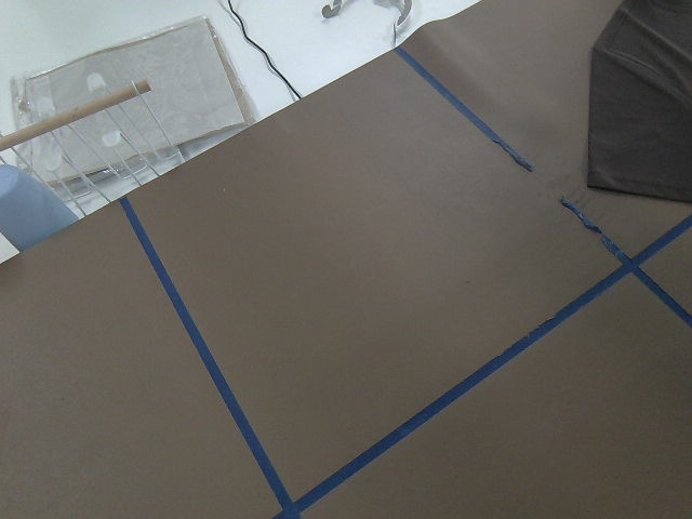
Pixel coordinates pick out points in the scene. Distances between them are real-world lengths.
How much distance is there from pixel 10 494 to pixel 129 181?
0.431 m

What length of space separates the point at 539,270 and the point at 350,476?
0.273 m

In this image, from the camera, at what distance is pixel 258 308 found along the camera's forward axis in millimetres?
521

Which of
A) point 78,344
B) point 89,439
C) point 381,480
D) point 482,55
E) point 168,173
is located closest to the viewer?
point 381,480

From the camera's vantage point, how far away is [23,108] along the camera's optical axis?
822 mm

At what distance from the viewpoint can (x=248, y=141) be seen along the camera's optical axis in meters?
0.622

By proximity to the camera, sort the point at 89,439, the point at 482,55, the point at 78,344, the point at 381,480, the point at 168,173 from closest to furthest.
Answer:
the point at 381,480
the point at 89,439
the point at 78,344
the point at 168,173
the point at 482,55

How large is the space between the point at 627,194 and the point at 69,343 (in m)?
0.613

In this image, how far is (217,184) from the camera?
1.958 feet

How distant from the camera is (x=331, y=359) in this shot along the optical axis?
0.490 metres

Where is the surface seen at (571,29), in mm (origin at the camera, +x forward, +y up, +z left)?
(662, 308, -297)

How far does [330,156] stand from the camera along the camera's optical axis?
0.601m

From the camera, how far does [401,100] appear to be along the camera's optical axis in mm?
631

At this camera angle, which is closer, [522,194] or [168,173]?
[522,194]

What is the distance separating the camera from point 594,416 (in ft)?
1.465

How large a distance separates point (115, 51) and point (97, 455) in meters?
0.689

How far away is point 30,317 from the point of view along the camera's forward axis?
53.8 cm

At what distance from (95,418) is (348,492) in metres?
0.253

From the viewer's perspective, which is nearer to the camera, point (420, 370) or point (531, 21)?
point (420, 370)

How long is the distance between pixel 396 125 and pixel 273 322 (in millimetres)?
284

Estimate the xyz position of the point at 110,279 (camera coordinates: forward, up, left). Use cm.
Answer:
(55.1, -1.9, 25.8)

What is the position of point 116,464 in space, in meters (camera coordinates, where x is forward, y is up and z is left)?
(0.463, -0.186, 0.212)

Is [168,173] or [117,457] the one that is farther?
[168,173]
